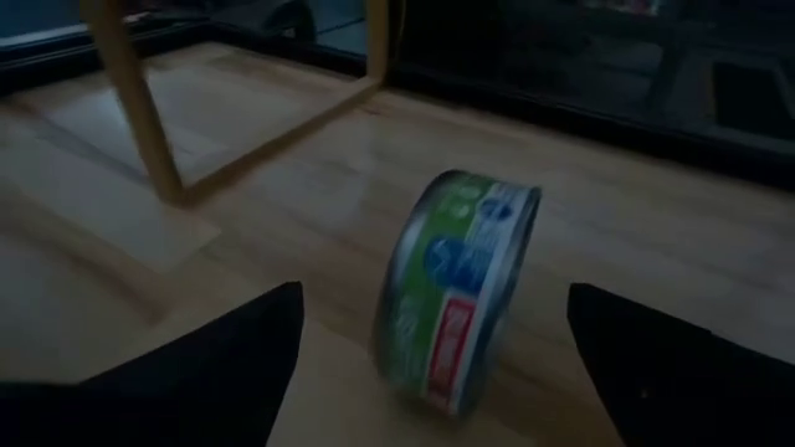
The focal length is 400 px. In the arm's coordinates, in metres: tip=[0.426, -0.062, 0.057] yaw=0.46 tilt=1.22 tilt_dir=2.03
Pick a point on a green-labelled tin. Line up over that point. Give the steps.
Green-labelled tin: at (452, 288)
Going straight down, the gripper lands at: (436, 318)
Error right in the image ≈ 0.004 m
Error up in the image ≈ 0.005 m
Image right, in the arm's axes = (cos(yaw), sin(yaw)) = (cos(0.46), sin(0.46)) = (0.896, 0.444)
Image up, in the arm's axes = (-sin(yaw), cos(yaw)) = (-0.444, 0.896)
Move = error right × image right + error up × image up = 0.004 × (0.896, 0.444) + 0.005 × (-0.444, 0.896) = (0.001, 0.006) m
Target = tip + move = (0.426, -0.062) + (0.001, 0.006) = (0.427, -0.056) m
Length of the move = √(0.001² + 0.006²) = 0.006 m
Lined up already (within 0.02 m)? 0.006 < 0.02, so yes
